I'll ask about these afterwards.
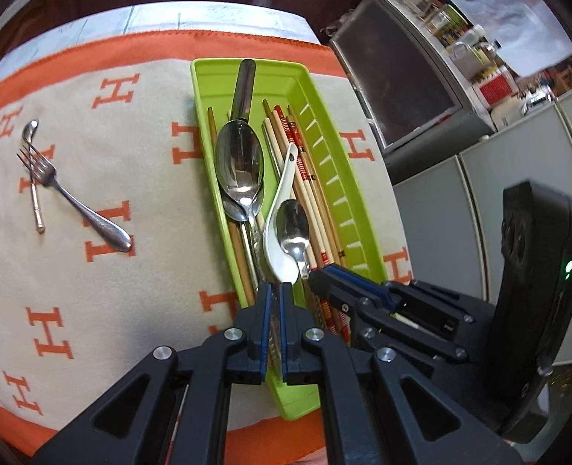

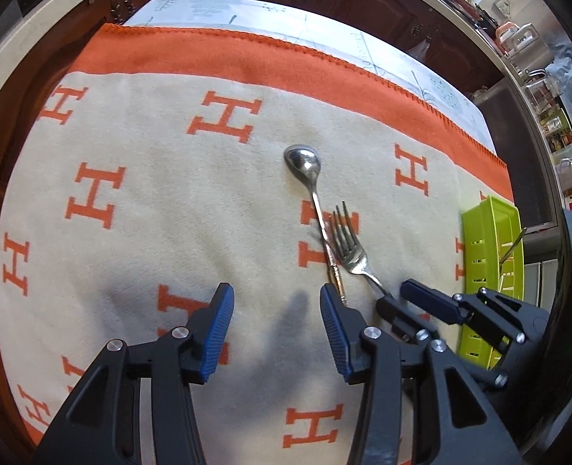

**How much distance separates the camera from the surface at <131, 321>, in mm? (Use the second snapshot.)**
115 millimeters

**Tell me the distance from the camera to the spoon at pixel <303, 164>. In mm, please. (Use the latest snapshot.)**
160 millimeters

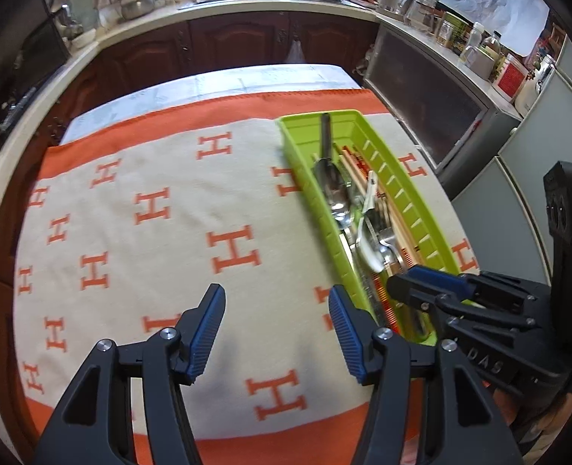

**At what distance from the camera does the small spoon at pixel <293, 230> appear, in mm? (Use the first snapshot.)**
176 millimeters

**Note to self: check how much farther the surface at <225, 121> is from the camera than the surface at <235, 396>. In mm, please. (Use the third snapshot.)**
140 millimeters

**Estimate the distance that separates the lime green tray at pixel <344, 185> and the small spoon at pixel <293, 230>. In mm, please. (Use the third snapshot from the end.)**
62 millimeters

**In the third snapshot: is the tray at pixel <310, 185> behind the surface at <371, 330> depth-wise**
yes

